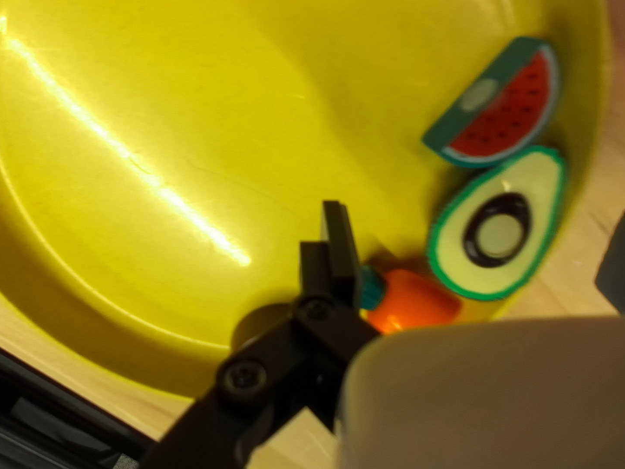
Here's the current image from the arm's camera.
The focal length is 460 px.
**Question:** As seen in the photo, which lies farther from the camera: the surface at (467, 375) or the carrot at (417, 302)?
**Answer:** The carrot at (417, 302) sits farther back.

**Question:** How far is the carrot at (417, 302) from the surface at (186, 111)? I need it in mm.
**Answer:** ~123 mm

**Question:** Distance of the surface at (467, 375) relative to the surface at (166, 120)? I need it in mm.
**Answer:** Close to 152 mm.

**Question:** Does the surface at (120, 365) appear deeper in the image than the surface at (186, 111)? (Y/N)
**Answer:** Y

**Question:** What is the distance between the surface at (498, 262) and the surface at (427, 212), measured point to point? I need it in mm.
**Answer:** roughly 36 mm

